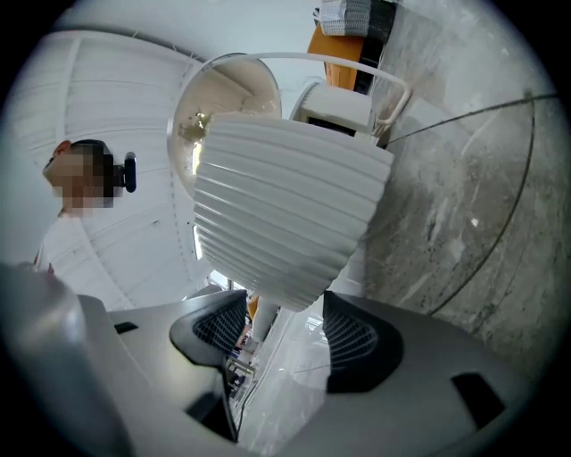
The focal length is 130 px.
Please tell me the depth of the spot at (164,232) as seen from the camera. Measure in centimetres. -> 236.9 cm
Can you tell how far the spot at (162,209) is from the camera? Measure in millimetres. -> 2155 mm
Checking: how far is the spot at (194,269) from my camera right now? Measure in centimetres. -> 354.1 cm
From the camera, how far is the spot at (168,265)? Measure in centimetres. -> 269.0 cm
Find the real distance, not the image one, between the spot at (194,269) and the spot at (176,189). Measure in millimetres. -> 2495 mm
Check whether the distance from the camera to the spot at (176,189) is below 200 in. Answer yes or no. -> Yes
